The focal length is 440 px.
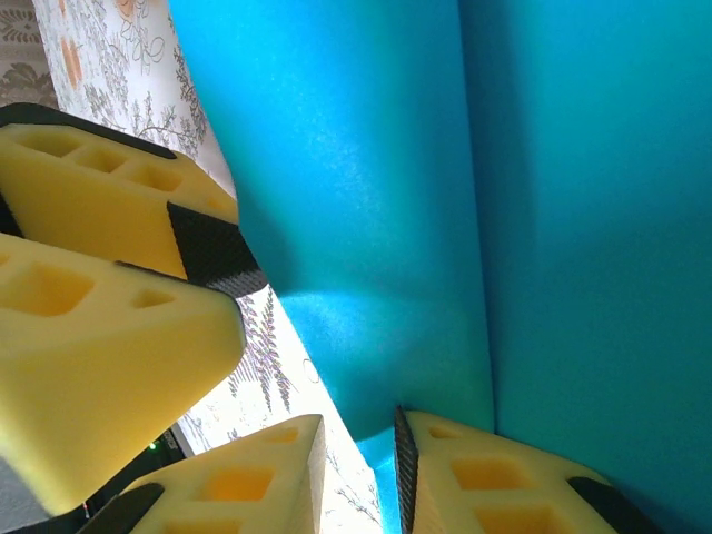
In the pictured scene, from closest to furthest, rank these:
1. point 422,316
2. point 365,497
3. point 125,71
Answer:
point 422,316
point 365,497
point 125,71

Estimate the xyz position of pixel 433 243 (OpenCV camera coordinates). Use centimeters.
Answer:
(1.2, -0.4, 7.0)

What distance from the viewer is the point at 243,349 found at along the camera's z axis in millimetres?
82

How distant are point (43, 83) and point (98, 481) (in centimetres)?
60.1

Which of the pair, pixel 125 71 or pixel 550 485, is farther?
pixel 125 71

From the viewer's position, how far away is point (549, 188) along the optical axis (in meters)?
0.058

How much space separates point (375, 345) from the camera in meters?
0.085

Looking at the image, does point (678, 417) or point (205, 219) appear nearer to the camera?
point (678, 417)

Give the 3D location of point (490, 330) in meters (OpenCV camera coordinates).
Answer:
(0.022, 0.011, 0.074)

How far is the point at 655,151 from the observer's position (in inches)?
1.87

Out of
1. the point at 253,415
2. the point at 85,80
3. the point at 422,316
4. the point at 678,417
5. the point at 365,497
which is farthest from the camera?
the point at 85,80

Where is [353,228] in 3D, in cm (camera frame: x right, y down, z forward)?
(-0.1, -0.6, 7.4)

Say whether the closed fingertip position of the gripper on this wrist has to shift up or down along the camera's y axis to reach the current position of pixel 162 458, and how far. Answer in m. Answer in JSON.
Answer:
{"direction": "down", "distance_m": 0.142}

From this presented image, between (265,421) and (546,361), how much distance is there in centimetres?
14.3

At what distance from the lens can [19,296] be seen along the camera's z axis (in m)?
0.064

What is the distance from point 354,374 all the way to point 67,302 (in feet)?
0.178

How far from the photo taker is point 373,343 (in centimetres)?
8.5

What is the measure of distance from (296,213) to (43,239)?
0.064 m

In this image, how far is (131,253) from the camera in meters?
0.099

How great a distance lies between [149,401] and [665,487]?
77 millimetres

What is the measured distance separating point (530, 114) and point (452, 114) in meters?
0.012

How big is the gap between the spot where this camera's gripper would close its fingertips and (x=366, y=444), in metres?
0.009

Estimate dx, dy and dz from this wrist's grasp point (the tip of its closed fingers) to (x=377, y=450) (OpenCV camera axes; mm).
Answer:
(3, 7, 7)

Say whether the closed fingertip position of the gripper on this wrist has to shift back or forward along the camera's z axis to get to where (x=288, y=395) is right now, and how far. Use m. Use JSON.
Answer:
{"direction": "forward", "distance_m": 0.060}

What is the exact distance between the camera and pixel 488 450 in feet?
0.234

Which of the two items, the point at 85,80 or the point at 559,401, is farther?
the point at 85,80

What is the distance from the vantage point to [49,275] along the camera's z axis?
0.226 feet
